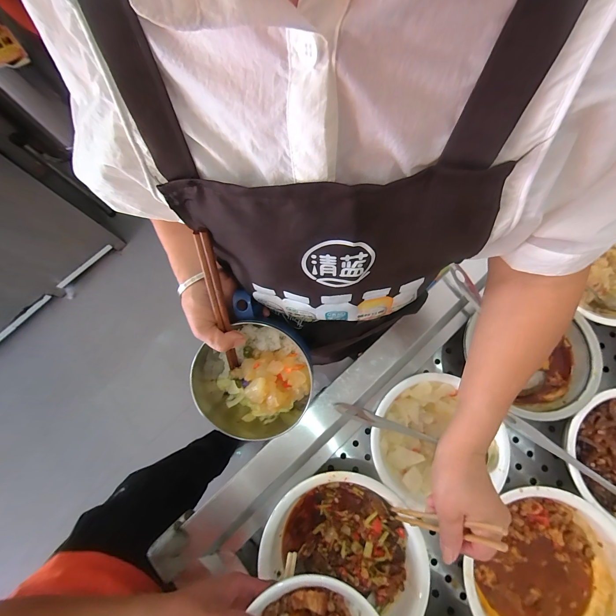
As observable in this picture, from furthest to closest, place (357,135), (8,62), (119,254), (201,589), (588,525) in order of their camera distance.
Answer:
(119,254), (8,62), (588,525), (201,589), (357,135)

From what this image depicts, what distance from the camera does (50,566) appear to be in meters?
0.452

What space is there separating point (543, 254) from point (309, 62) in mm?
251

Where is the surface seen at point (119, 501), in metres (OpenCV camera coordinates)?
(-0.392, 0.402, 0.595)

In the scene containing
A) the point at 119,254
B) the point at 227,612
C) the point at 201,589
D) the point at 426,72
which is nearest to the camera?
the point at 426,72

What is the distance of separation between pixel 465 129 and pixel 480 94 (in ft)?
0.050

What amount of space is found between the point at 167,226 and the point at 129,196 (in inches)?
3.88

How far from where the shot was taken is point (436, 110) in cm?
15.0

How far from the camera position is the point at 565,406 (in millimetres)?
486

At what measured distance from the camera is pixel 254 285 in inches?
11.83

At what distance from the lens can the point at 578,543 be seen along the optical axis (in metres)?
0.459

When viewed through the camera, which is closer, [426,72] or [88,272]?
[426,72]

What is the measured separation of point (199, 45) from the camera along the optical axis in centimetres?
15.2

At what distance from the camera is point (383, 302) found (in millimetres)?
303

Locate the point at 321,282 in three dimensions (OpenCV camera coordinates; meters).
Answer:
(0.012, -0.022, 0.253)

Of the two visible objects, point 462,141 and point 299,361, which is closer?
point 462,141

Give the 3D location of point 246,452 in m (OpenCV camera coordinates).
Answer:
(-0.236, 0.556, 1.101)

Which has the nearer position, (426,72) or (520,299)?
(426,72)

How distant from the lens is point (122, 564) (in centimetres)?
46.4

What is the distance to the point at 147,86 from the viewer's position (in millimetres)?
167

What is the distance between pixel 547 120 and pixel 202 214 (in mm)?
219

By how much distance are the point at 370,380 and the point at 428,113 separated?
0.420 meters

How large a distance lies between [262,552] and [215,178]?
20.72 inches
